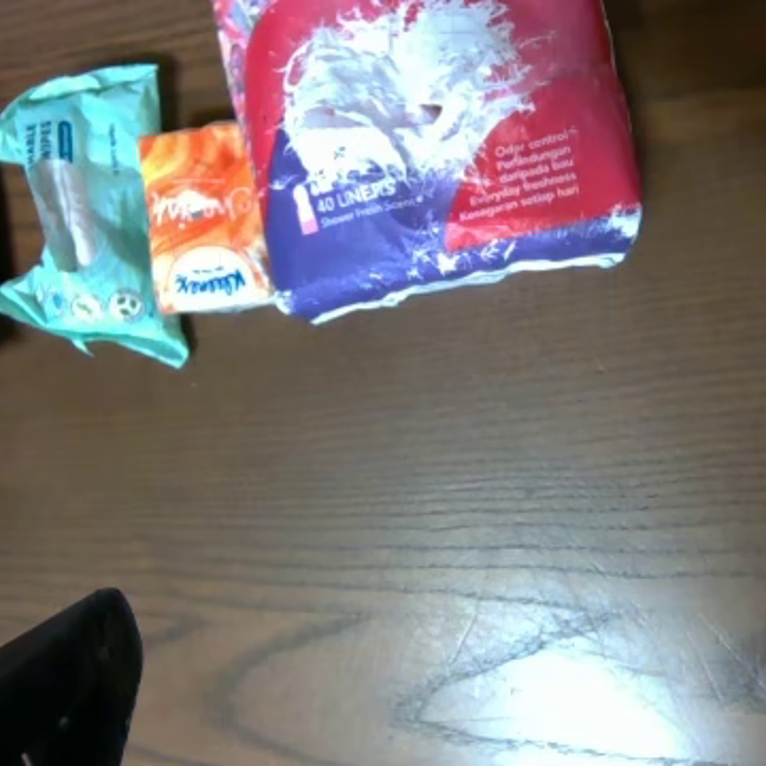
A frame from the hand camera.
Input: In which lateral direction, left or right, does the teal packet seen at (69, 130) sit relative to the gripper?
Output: left
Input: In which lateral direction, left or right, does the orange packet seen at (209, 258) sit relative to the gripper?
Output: left
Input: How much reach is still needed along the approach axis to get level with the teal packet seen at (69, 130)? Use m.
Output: 0.219 meters
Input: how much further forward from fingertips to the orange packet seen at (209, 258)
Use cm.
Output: 19.1 centimeters
